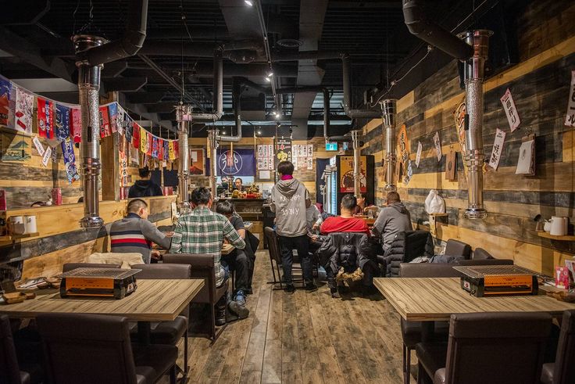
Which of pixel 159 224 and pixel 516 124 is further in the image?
pixel 159 224

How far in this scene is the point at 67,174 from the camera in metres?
5.68

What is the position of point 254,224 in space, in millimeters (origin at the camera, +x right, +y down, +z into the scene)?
(-783, 755, 8695)

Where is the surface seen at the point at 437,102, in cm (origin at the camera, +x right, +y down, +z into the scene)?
(208, -123, 511)

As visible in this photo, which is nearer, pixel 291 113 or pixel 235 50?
pixel 235 50

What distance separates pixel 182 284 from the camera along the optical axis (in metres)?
2.57

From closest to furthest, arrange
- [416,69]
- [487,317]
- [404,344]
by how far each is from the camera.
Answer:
1. [487,317]
2. [404,344]
3. [416,69]

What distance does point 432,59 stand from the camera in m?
5.18

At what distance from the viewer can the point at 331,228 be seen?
4980mm

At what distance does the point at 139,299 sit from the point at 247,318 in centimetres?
217

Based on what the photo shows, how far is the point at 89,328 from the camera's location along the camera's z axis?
65.4 inches

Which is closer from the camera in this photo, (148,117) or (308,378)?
(308,378)

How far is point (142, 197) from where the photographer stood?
222 inches

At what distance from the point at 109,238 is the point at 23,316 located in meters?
2.40

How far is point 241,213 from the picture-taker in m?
8.70

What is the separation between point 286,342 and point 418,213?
3.41m

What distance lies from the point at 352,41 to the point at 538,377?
5.92m

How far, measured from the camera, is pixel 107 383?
5.82 feet

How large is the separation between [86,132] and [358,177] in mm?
6132

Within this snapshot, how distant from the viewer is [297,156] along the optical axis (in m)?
12.2

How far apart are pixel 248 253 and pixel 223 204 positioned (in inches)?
30.1

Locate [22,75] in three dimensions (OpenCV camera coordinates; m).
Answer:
(-4.27, -1.87, 5.94)

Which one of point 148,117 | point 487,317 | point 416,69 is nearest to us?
point 487,317
